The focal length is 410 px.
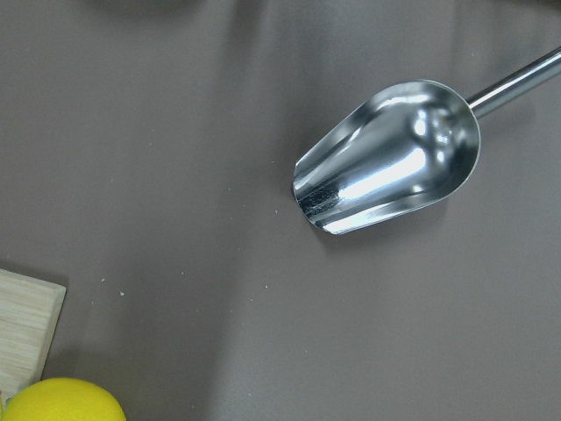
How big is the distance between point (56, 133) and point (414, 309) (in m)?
0.34

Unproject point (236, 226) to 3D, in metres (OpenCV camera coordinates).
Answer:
(-0.038, 0.015, 0.341)

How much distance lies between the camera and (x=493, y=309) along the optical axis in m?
0.34

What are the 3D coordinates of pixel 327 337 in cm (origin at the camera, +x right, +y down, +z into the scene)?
(3.8, 10.6, 33.6)

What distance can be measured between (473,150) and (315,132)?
4.98 inches

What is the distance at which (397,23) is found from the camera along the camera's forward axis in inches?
14.27

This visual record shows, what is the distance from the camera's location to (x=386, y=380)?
1.095ft

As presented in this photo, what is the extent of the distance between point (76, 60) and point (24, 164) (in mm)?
100

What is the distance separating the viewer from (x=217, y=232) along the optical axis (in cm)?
34.1

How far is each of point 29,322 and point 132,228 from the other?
0.10m

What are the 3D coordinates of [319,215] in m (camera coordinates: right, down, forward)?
(0.031, 0.005, 0.336)

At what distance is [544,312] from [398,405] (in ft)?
0.48

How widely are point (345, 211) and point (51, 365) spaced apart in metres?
0.27

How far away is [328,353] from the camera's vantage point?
1.097 feet

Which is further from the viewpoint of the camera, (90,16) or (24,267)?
(90,16)

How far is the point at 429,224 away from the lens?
0.35m

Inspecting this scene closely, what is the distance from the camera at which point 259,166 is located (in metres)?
0.35

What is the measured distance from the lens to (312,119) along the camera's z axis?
35.2 centimetres

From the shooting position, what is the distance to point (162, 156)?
0.34 m
